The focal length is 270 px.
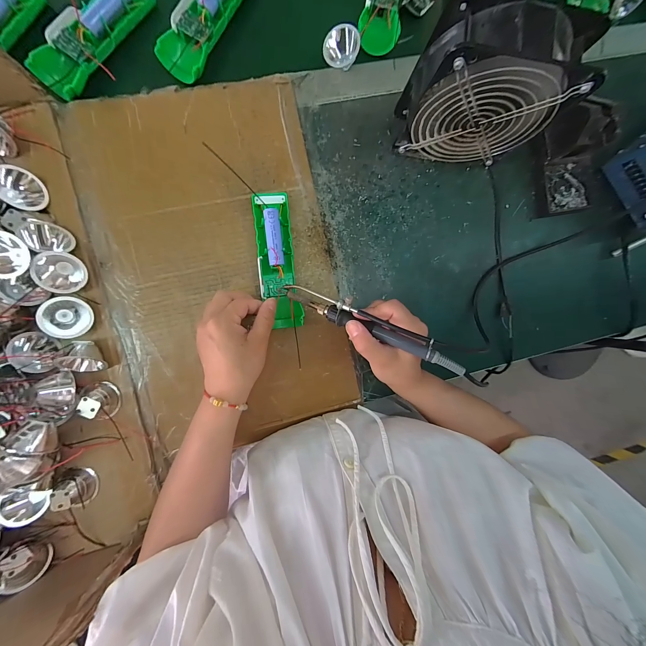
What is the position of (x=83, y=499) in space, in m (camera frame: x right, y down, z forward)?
(-0.255, 0.187, 0.290)

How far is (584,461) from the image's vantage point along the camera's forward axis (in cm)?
25.7

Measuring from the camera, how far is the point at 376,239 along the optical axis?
1.185 ft

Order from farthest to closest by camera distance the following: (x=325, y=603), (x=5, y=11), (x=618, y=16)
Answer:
(x=618, y=16) > (x=5, y=11) > (x=325, y=603)

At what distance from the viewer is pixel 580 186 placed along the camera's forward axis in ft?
1.134

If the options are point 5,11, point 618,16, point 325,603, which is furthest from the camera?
point 618,16

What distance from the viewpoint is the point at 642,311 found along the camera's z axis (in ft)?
1.093

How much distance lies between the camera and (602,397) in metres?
0.850

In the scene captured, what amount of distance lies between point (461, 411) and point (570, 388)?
0.895 m

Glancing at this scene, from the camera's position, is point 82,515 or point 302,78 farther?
point 302,78

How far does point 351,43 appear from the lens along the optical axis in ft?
1.001

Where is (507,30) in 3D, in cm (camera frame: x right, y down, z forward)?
(14.4, -22.7, 21.2)

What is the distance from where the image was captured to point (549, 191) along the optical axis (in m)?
0.352

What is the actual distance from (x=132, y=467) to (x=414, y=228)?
446mm

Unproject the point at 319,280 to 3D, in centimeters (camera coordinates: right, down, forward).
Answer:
(-0.5, -5.4, 35.0)

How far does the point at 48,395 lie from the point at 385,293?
1.254 ft

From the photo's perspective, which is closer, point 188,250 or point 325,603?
point 325,603

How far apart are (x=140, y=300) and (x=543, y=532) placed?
1.394 ft

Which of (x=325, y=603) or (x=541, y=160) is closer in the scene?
(x=325, y=603)

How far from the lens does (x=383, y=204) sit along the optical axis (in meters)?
0.357

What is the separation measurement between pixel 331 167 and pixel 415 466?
1.145ft

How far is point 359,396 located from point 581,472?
0.225 metres

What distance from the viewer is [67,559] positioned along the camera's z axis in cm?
28.4
